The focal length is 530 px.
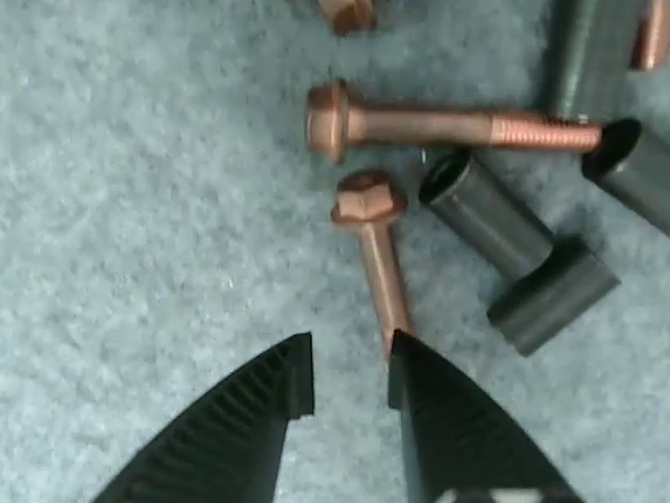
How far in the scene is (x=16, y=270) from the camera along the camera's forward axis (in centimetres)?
15.9

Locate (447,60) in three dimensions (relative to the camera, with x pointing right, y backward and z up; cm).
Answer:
(2.8, -13.4, 4.8)

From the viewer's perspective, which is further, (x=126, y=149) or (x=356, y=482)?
(x=356, y=482)

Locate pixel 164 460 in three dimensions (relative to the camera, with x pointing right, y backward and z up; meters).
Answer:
(-0.029, -0.089, -0.035)

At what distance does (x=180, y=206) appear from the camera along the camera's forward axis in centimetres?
15.1

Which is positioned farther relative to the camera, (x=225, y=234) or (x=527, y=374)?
(x=527, y=374)

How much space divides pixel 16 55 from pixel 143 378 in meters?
0.101

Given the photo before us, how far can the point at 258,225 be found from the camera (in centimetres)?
15.3

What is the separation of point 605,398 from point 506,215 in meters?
0.089

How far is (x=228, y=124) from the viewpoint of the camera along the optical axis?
0.141 meters

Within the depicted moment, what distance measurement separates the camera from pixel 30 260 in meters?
0.158

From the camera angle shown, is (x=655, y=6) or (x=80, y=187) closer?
(x=655, y=6)

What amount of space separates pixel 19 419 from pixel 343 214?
138 mm

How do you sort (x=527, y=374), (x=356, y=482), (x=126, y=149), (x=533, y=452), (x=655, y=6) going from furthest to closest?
(x=356, y=482), (x=527, y=374), (x=126, y=149), (x=655, y=6), (x=533, y=452)

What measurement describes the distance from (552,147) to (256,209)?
81mm

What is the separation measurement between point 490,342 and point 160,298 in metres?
0.105

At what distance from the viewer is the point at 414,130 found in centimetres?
13.1

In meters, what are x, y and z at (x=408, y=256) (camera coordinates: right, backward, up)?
(0.022, -0.157, -0.002)

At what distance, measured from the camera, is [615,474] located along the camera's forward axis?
19.6 centimetres

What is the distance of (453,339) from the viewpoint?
0.557 feet

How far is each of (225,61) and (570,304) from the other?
113mm

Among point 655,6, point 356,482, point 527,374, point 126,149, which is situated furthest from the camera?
point 356,482

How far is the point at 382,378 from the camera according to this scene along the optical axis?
0.176 m
